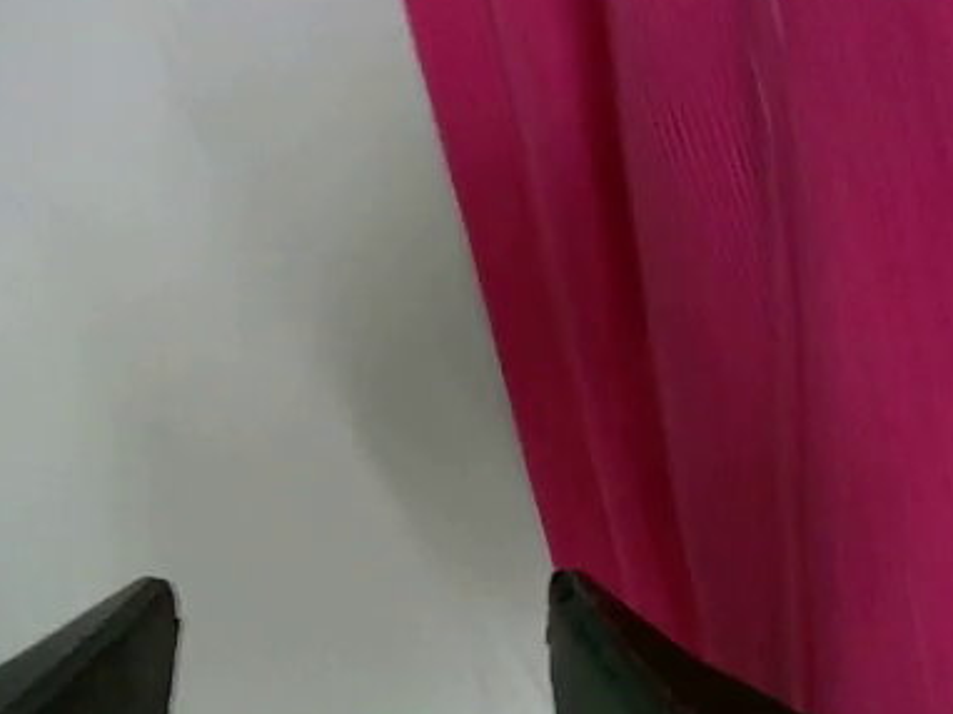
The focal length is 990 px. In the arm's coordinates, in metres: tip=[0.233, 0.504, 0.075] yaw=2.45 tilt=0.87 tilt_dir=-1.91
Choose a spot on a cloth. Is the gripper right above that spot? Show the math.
Cloth: at (817, 143)
Going straight down, the gripper lands at: (445, 559)
Error right in the picture ≈ 0.062 m
Error up in the picture ≈ 0.065 m
Picture right, in the arm's axes = (cos(yaw), sin(yaw)) = (cos(2.45), sin(2.45)) = (-0.770, 0.638)
Picture up, in the arm's axes = (-sin(yaw), cos(yaw)) = (-0.638, -0.770)
Move = error right × picture right + error up × picture up = 0.062 × (-0.770, 0.638) + 0.065 × (-0.638, -0.770) = (-0.089, -0.010) m
New position = tip + move = (0.233, 0.504) + (-0.089, -0.010) = (0.144, 0.494) m
Length of the move = √((-0.089)² + (-0.010)²) = 0.090 m
Lined up (within 0.02 m)? 0.090 ≥ 0.02, so no
